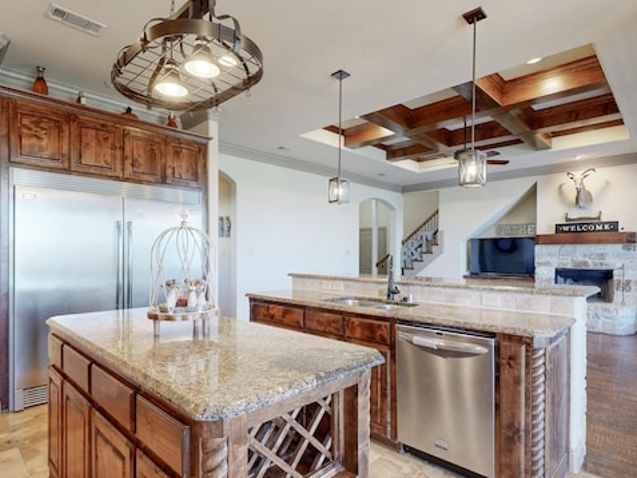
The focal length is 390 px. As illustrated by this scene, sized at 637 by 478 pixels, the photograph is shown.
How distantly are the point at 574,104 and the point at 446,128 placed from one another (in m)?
1.49

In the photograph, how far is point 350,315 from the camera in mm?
2743

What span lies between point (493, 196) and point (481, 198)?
0.81 ft

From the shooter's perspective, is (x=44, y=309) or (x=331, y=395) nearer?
(x=331, y=395)

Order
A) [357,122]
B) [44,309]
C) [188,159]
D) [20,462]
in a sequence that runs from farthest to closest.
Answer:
1. [357,122]
2. [188,159]
3. [44,309]
4. [20,462]

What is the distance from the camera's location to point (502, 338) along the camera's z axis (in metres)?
2.08

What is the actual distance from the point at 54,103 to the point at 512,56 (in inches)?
147

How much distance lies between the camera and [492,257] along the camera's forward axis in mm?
8744

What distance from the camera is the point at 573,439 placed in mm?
2384

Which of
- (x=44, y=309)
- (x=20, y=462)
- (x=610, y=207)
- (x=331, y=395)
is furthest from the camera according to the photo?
(x=610, y=207)

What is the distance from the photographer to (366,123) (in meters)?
5.47

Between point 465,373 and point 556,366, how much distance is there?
48 centimetres

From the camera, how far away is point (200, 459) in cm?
96

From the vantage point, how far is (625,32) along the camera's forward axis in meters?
2.91

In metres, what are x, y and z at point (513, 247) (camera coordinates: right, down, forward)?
(4.06, 0.20, 8.43)

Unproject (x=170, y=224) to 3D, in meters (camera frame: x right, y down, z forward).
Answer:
(-1.55, -0.14, 3.98)

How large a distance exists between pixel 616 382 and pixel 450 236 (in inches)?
183

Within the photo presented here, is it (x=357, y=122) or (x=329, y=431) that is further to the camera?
(x=357, y=122)

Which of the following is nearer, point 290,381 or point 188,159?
point 290,381

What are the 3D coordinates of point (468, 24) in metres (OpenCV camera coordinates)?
(1.01, -1.45, 2.78)

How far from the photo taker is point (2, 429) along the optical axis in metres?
2.64

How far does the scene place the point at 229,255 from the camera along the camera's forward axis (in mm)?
5795

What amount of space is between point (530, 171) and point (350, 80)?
5.16 m
